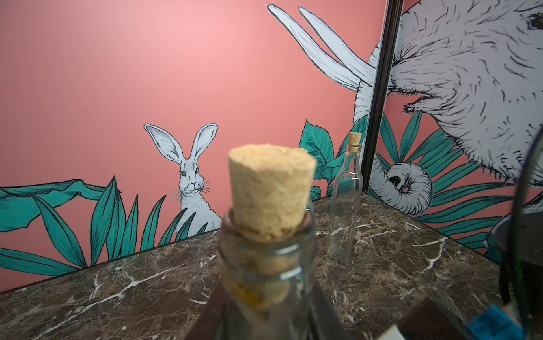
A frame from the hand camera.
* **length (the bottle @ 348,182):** 10.8 inches
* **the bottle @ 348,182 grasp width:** 2.2 inches
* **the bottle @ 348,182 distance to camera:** 15.2 inches
